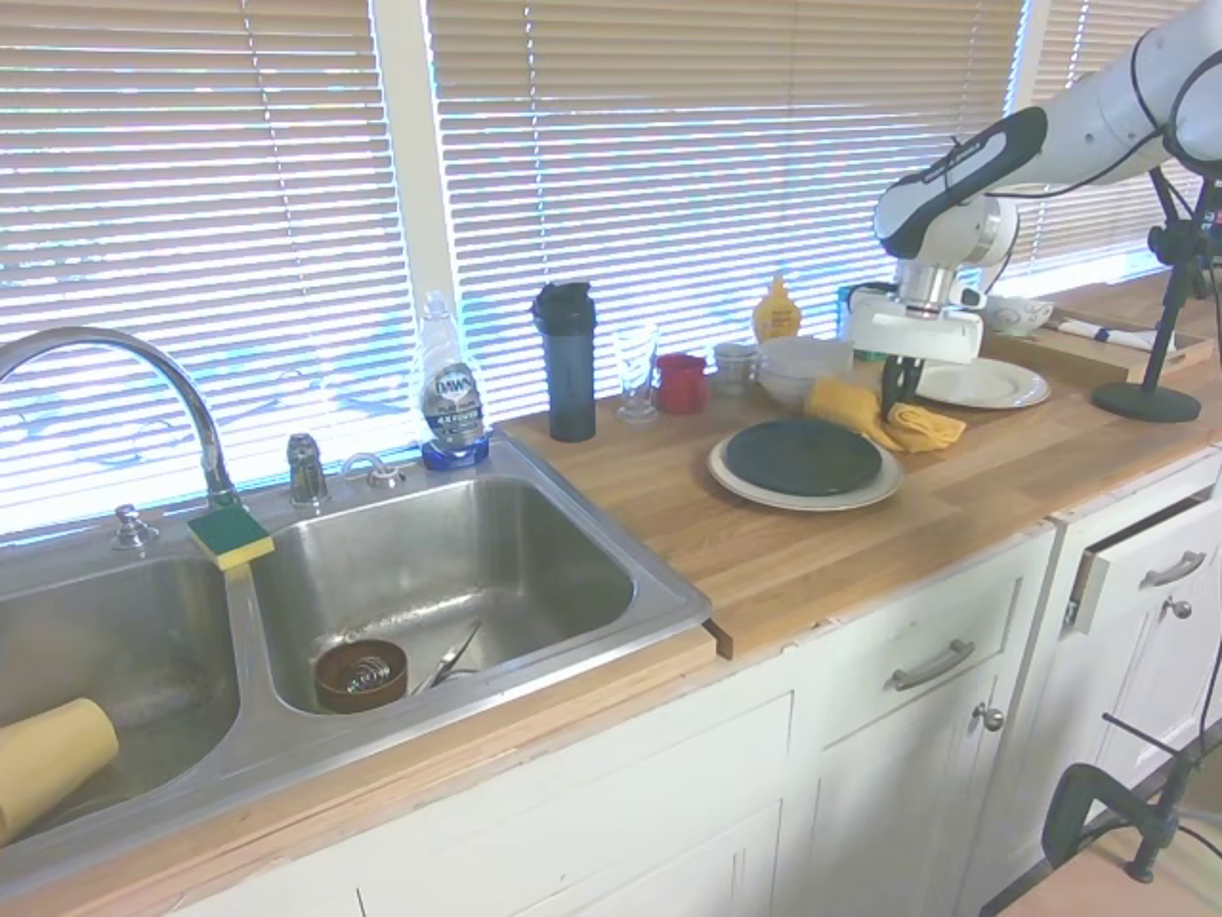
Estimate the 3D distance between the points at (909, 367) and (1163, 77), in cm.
47.9
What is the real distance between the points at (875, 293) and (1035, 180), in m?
0.29
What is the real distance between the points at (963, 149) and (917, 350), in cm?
30.8
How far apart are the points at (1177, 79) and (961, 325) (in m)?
0.45
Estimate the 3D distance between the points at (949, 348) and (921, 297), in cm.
9.8
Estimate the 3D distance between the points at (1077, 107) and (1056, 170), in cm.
5.9
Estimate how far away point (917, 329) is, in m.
1.07
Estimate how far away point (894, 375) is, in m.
1.09
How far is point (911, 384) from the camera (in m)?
1.09
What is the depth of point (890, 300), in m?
1.05
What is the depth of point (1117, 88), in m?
0.69
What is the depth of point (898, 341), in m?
1.07
